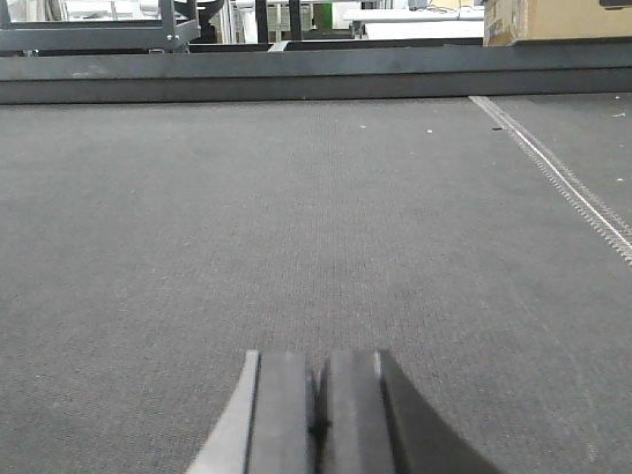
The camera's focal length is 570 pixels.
Input: If you measured straight from the surface at (545,230) to the surface at (480,246) with a ruler, what would you get, in millimetres? Digits only.
Output: 65
Input: If I drew a straight line from the surface at (270,139) to the surface at (259,5), how long would it be, in millimetres? Digits only.
Output: 1281
Input: How far is the surface at (270,139) from where the picture was taken, in millimetres? Digits only.
Output: 743
Input: Distance of the surface at (474,265) from the lens, in millimetres? Digits only.
Output: 427
Input: So how far is the surface at (481,116) from the surface at (102,75), in millimetres? Digits only.
Output: 600
Input: Which has the larger distance to the camera, the surface at (545,230) or the surface at (481,116)?
Output: surface at (481,116)
Input: I need to know which is nearer the camera, the surface at (480,246) or the surface at (259,5).
Output: surface at (480,246)
Input: camera to the surface at (102,75) distance pls
In millimetres, please. Digits only.
Output: 935
